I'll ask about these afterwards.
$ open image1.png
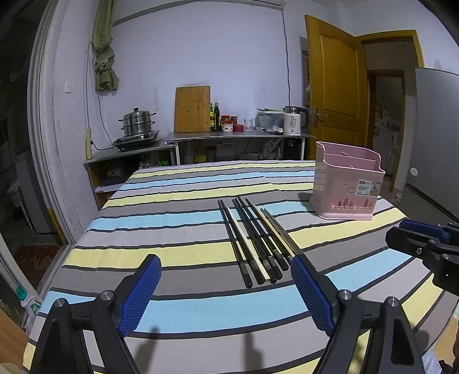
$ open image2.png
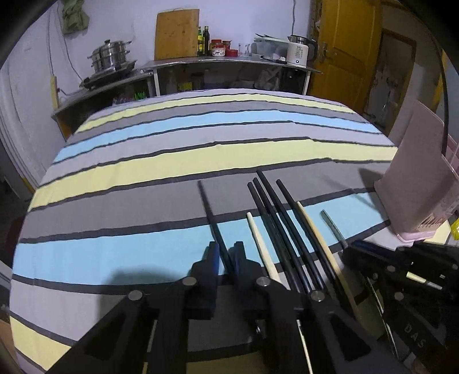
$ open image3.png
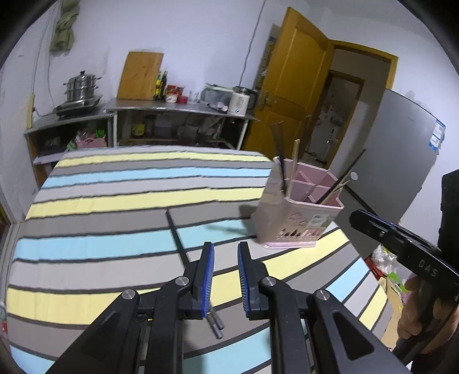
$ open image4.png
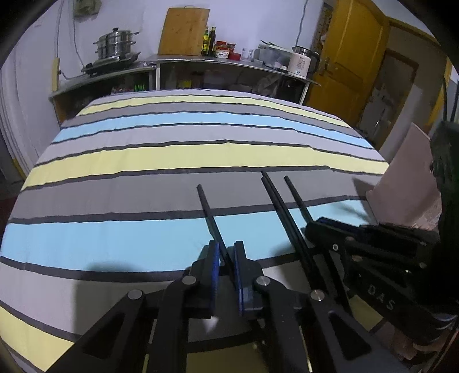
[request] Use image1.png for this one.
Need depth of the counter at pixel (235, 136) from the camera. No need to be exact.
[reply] about 1.3 m
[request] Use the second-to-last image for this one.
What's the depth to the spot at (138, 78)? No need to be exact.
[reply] about 1.0 m
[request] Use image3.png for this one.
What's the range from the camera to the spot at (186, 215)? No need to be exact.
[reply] about 0.3 m
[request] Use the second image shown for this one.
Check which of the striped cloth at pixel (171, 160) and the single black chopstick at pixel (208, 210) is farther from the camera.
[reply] the striped cloth
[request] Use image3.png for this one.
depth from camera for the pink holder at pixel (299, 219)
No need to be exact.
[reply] about 0.3 m
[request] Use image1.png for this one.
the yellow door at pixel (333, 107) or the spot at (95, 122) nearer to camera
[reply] the spot at (95, 122)
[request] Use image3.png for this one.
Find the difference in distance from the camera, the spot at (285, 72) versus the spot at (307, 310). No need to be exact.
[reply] about 1.2 m
